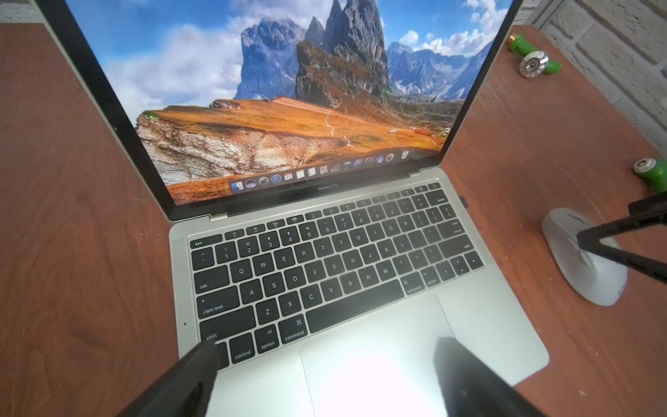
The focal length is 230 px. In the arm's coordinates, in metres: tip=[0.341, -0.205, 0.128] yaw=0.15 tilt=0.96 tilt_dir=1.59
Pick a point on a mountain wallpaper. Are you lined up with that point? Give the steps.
Mountain wallpaper: pixel (334, 96)
Spot straight below the gripper: (305, 346)
Offset right in the picture ≈ 0.008 m
Offset up in the picture ≈ 0.162 m
Picture right, in the arm's axes = (cos(yaw), sin(yaw)) = (cos(0.15), sin(0.15)) = (0.989, 0.149)
Picture up, in the arm's axes = (-sin(yaw), cos(yaw)) = (-0.149, 0.989)
Move = offset right × picture right + offset up × picture up = 0.008 × (0.989, 0.149) + 0.162 × (-0.149, 0.989) = (-0.016, 0.161) m
Target = tip + move = (0.341, -0.205) + (-0.016, 0.161) = (0.325, -0.044) m
Distance to move = √((-0.016)² + 0.161²) = 0.162 m
Lined up (within 0.02 m)? 0.162 ≥ 0.02, so no
